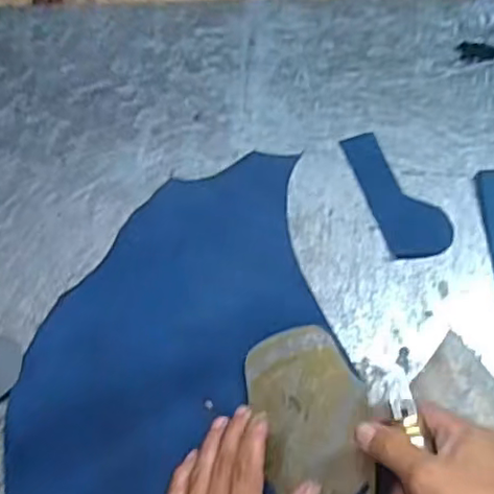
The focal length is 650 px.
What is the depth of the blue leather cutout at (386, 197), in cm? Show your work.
Opposite edges: (372, 133), (429, 256)
True size ≈ 11.9 cm
Size in pixels = √((429 − 372)² + (256 − 133)²) = 136 px
Distance = focal length × true size ÷ size in pixels = 650 × 11.9 ÷ 136 = 56.9 cm
